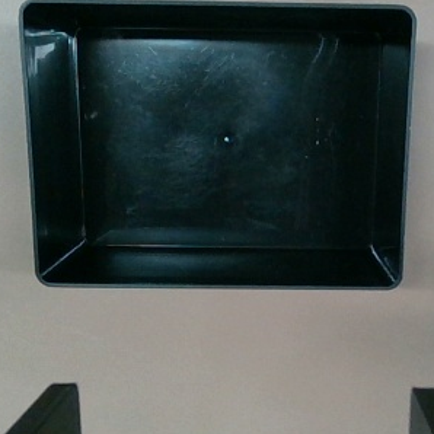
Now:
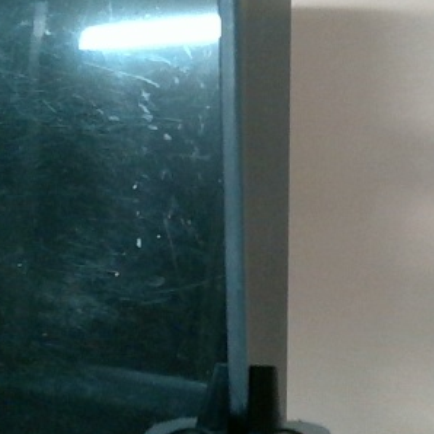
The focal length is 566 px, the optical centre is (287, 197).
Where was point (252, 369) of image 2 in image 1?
on the gripper
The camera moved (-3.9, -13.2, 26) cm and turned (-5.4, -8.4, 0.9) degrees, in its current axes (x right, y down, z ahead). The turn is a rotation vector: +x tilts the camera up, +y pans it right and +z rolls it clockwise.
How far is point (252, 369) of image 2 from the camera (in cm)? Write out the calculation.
Same point in image 1: it moves with the camera, so can't triangulate
Estimated depth: about 14.8 cm
